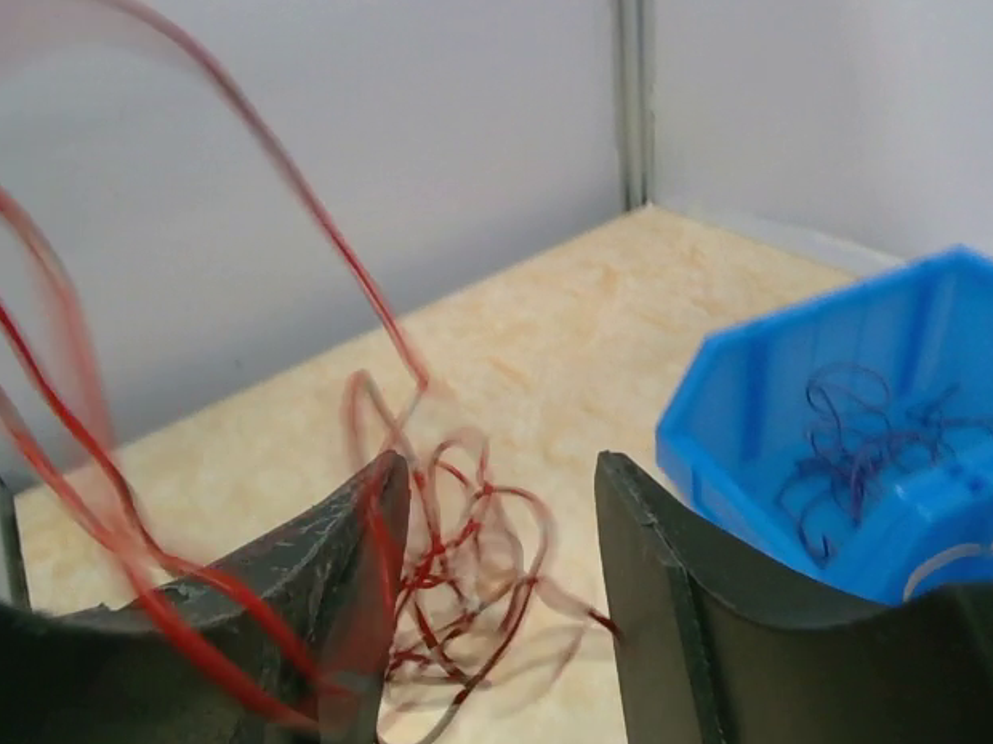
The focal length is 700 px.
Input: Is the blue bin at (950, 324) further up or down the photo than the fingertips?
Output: In the photo, the blue bin at (950, 324) appears further up.
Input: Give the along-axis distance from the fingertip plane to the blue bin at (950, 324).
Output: The blue bin at (950, 324) is 24.7 centimeters ahead.
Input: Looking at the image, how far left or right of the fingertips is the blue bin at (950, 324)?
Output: From here, 29.7 centimeters to the right.
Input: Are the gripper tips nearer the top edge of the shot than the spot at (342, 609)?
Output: Yes.
